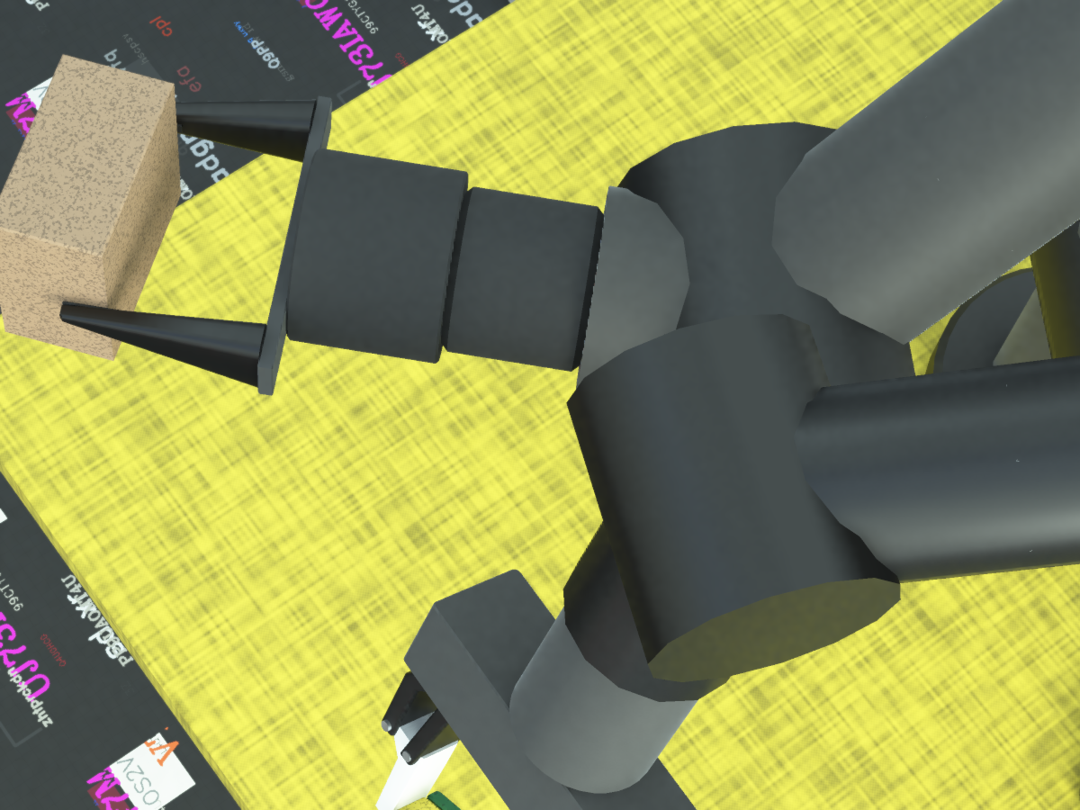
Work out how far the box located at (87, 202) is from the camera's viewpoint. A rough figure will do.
1.0 meters
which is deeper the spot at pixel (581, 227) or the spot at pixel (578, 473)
the spot at pixel (578, 473)
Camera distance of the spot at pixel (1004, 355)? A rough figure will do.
1.4 meters
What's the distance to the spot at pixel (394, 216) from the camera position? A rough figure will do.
1.0 meters
